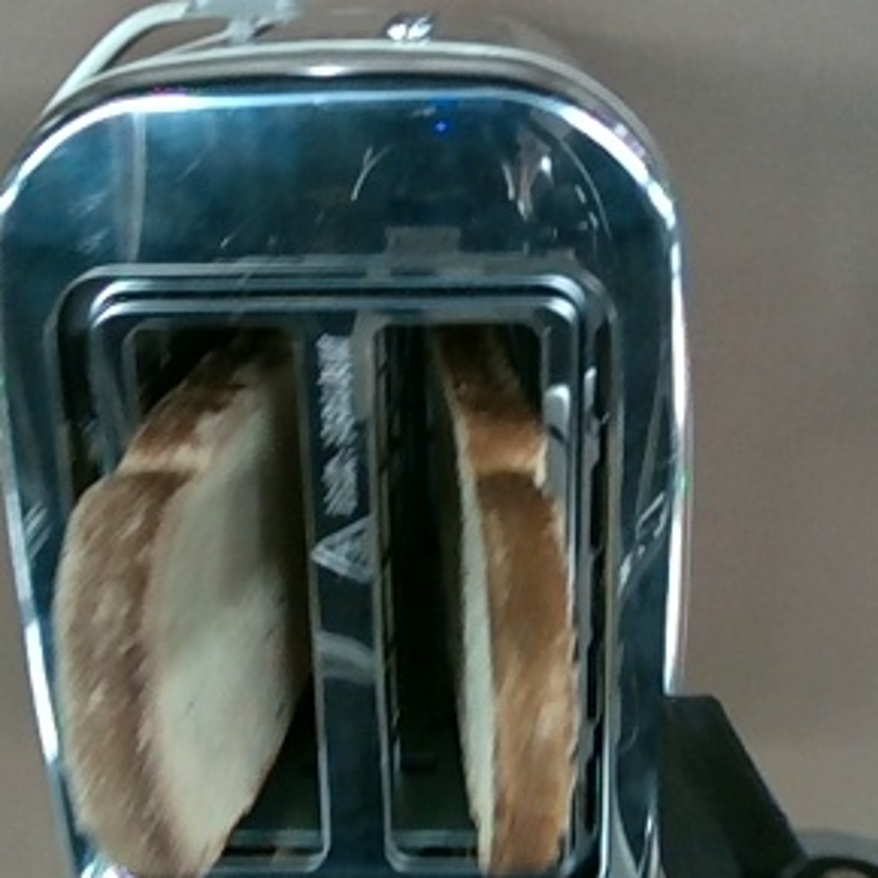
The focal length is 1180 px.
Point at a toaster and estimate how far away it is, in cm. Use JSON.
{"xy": [352, 183], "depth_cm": 23.8}
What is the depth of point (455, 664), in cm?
29.0
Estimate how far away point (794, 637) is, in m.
0.464
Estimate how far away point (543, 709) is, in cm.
22.3
